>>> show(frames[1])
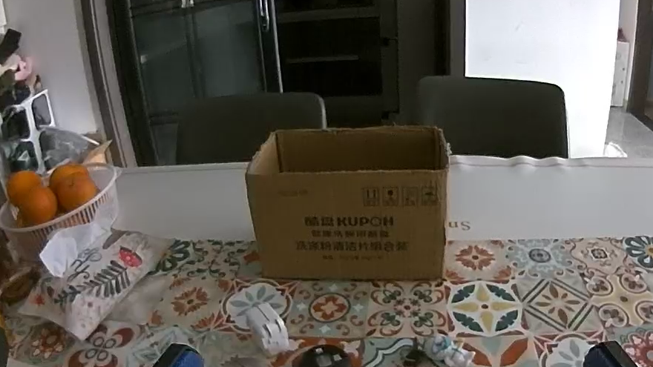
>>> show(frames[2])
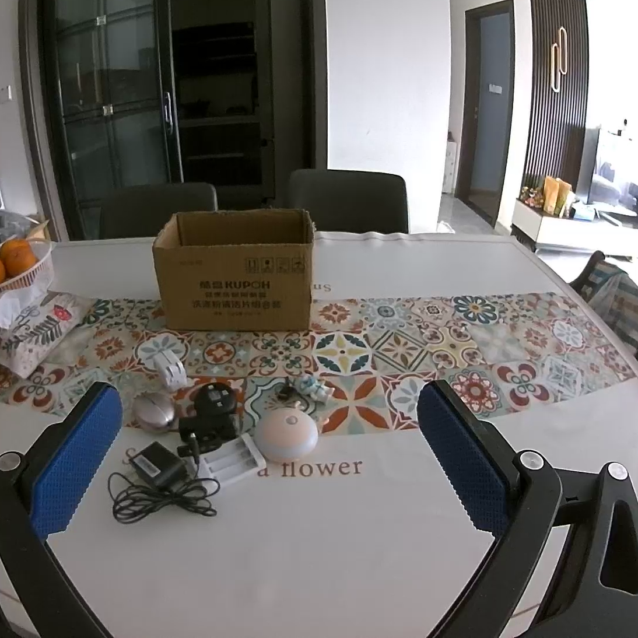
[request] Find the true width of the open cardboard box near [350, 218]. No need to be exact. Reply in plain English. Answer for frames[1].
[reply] The width of the open cardboard box near [350, 218] is 23 centimeters.
